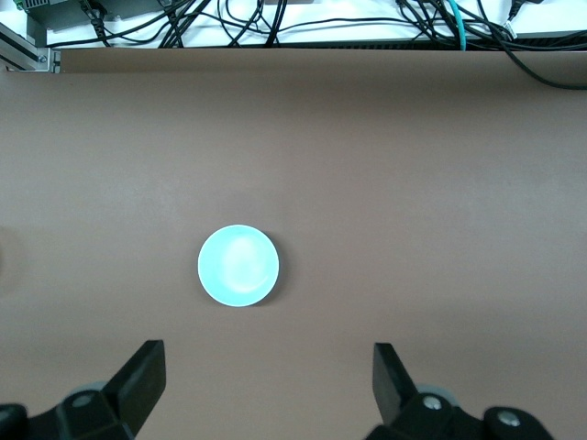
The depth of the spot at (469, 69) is 56cm.
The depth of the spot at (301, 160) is 57cm.
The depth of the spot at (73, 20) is 60cm.
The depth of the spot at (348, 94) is 57cm.
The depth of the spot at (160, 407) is 55cm.
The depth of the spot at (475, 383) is 53cm.
